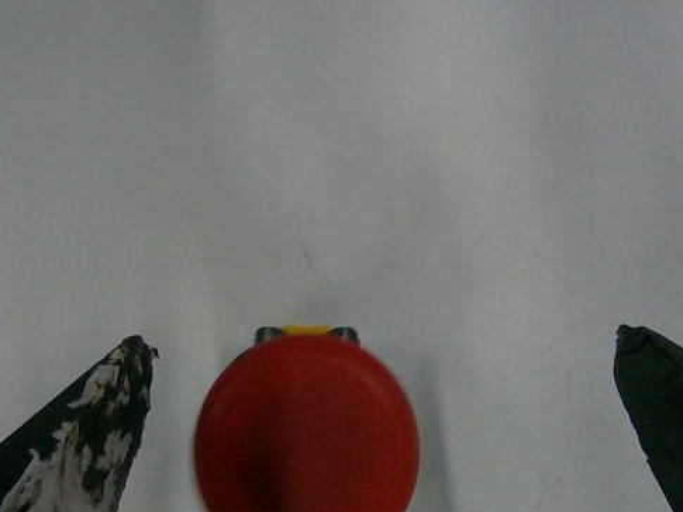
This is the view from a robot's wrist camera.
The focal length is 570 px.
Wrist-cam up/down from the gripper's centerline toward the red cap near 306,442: Down.
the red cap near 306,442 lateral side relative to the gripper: Left.
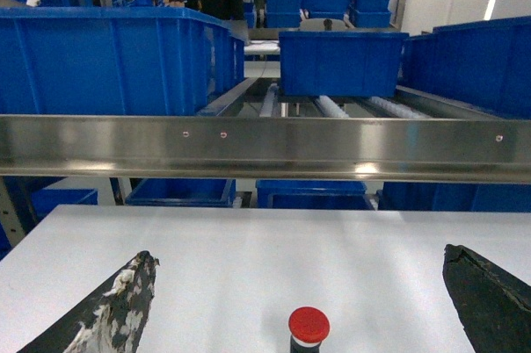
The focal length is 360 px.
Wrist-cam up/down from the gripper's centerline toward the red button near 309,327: Down.
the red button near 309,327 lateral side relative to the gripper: Right.
